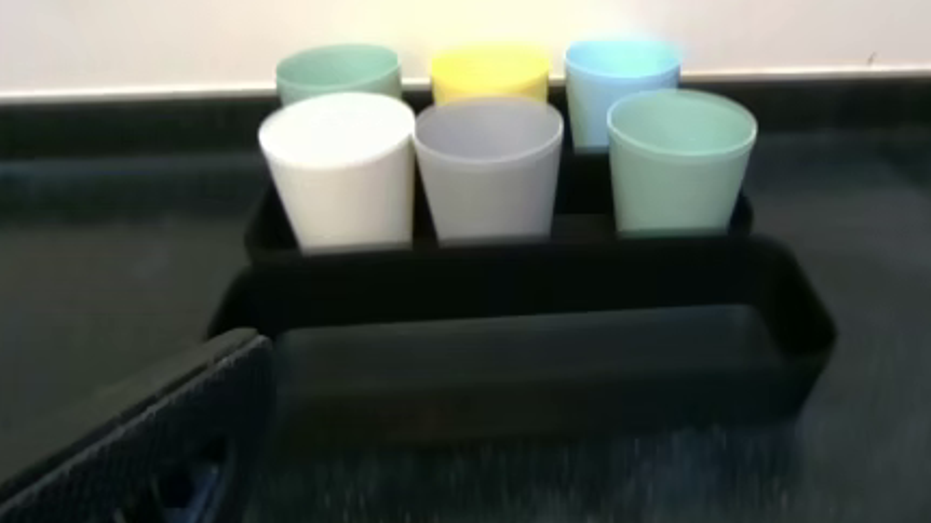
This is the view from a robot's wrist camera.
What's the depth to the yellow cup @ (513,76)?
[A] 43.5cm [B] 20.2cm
A
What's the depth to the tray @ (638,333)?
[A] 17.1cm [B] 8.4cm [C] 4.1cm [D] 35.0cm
D
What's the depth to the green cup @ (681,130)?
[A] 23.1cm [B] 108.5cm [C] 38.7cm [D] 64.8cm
C
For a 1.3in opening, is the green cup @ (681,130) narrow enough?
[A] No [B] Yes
A
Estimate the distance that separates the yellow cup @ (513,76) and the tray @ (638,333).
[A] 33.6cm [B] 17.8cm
B
